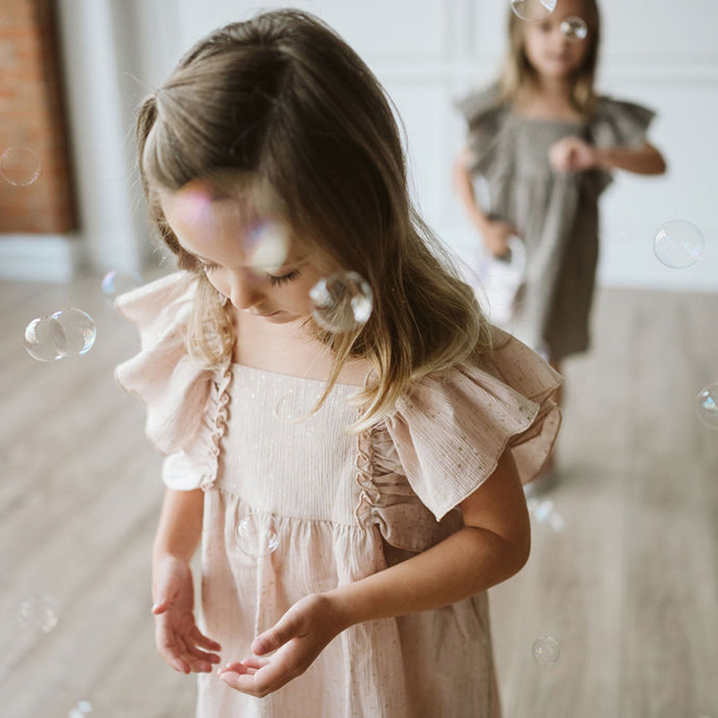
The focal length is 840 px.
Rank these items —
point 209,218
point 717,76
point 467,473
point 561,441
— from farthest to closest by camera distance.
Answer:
point 717,76, point 561,441, point 467,473, point 209,218

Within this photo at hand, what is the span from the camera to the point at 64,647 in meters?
1.51

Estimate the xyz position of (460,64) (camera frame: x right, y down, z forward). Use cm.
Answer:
(39, -112, 320)

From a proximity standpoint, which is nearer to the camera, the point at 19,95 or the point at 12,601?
the point at 12,601

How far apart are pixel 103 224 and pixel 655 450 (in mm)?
2301

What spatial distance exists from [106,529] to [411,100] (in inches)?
84.6

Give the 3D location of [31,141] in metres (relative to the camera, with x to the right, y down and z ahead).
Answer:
(-1.25, -0.83, 3.19)

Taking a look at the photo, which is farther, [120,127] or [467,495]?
[120,127]

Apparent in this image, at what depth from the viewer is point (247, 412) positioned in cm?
78

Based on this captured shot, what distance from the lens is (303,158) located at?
556mm

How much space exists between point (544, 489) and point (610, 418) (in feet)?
1.44

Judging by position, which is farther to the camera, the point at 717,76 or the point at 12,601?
the point at 717,76

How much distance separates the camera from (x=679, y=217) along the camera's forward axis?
3.10 m

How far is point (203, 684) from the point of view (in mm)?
902

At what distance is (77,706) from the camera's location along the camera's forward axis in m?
1.39

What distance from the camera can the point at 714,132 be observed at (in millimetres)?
3043

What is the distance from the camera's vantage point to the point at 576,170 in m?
1.78

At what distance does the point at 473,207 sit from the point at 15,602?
4.12 feet

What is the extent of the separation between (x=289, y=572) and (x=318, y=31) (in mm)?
471

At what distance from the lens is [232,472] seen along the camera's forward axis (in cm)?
80

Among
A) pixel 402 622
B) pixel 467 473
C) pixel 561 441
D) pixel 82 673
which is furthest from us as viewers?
pixel 561 441

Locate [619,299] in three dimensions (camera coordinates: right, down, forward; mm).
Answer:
(960, -218, 3096)

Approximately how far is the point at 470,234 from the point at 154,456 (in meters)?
1.76
